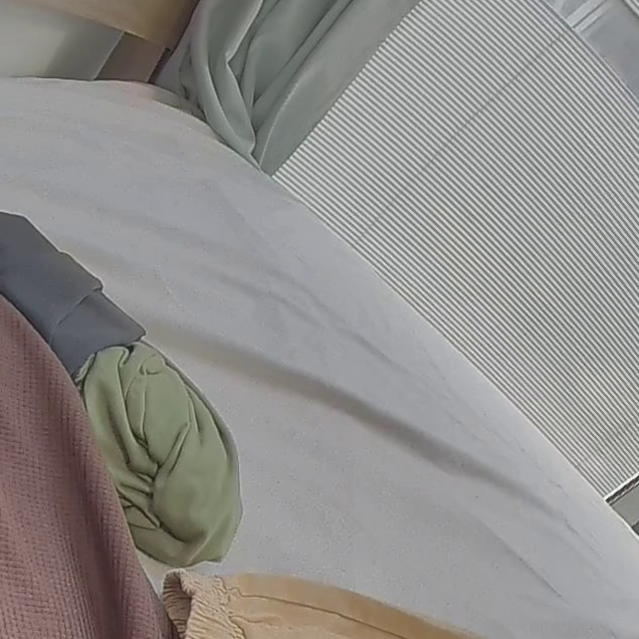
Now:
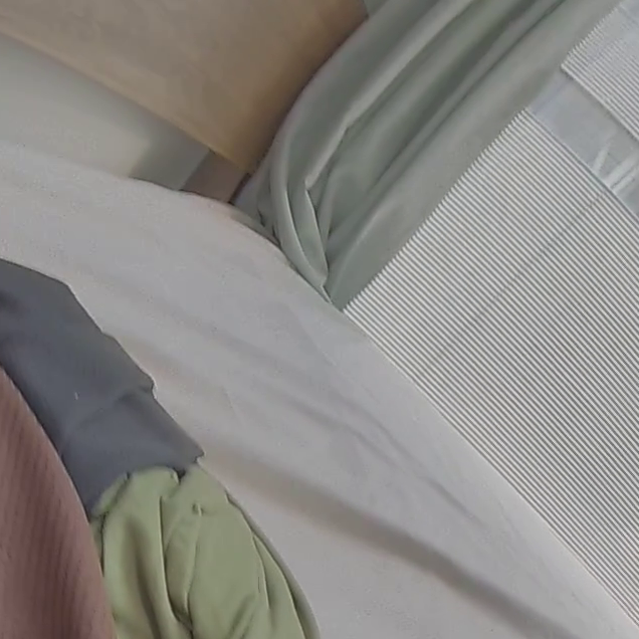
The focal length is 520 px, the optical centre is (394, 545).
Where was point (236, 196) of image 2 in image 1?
[157, 73]
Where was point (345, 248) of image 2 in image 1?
[270, 114]
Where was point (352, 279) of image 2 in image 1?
[280, 143]
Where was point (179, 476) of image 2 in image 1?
[129, 350]
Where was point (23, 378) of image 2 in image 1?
[16, 298]
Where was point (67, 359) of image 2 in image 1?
[41, 279]
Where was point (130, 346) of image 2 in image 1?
[76, 249]
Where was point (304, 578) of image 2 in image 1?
[232, 418]
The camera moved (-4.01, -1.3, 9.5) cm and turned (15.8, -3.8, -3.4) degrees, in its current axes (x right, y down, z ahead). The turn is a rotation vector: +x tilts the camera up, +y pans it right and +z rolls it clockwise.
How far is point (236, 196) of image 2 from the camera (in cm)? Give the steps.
In image 1: (157, 73)
Lens distortion: too large to triangulate
Depth by eye ≈ 87.2 cm
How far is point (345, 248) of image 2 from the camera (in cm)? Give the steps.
In image 1: (270, 114)
Lens distortion: too large to triangulate
Depth by eye ≈ 92.9 cm
